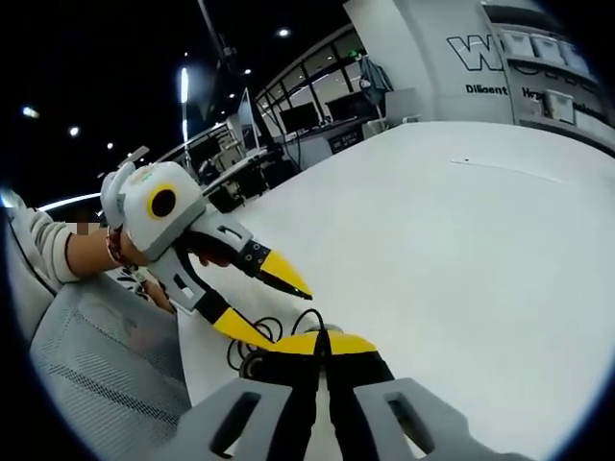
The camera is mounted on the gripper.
### Estimate how far from the lens the spot at <175, 297> is.
a. 129 millimetres
b. 225 millimetres
a. 129 millimetres

### From the camera, how far is the spot at <392, 263>?
a. 200 millimetres
b. 292 millimetres
a. 200 millimetres

### Which one is less deep in the scene, the spot at <464, 169> or the spot at <462, 280>?
a. the spot at <462, 280>
b. the spot at <464, 169>
a. the spot at <462, 280>

### How far into the scene is the spot at <396, 187>, counting from the camera?
a. 332 millimetres
b. 1102 millimetres
c. 496 millimetres
d. 739 millimetres
a. 332 millimetres

### Need the farther of the spot at <184, 194> and the spot at <324, 76> from the camera.
a. the spot at <324, 76>
b. the spot at <184, 194>
a. the spot at <324, 76>

